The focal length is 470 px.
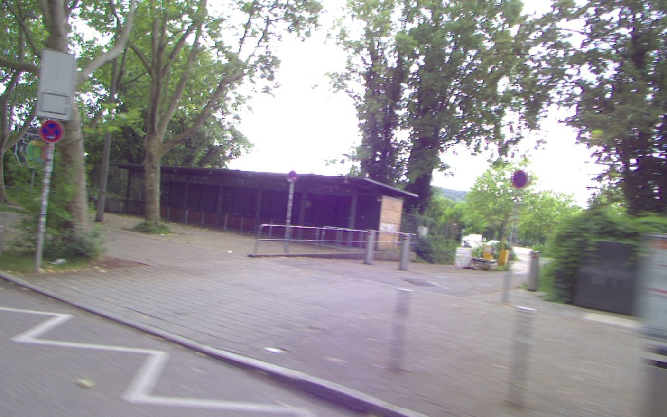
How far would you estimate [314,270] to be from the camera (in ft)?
42.5

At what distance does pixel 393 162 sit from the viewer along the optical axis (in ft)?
106

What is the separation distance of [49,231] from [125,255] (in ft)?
8.32

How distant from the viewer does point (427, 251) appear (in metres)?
26.3

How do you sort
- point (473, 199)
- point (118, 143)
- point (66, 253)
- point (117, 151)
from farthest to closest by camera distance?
1. point (473, 199)
2. point (117, 151)
3. point (118, 143)
4. point (66, 253)

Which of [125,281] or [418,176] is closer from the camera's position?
[125,281]

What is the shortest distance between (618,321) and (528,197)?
42756 mm

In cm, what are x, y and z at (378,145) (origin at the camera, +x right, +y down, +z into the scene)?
(297, -395, 3086)

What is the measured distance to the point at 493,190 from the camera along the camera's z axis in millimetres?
48431

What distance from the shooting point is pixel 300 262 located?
14729 millimetres

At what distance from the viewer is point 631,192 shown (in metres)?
22.4

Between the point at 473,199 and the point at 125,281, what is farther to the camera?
the point at 473,199

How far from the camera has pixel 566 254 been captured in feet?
38.2

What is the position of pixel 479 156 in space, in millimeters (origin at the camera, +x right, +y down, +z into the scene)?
(10395, -3546, 33471)

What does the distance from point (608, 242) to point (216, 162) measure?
32853 millimetres

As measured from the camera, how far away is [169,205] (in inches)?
1260

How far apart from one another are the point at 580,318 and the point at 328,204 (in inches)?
643

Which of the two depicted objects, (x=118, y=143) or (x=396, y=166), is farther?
(x=118, y=143)

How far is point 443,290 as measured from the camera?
38.9ft

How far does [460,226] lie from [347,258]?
18400 millimetres

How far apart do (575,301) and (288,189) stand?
51.6 feet

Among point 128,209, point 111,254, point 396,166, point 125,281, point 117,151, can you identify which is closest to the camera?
point 125,281

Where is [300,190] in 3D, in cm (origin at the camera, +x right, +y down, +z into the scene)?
(-171, -86, 2419)
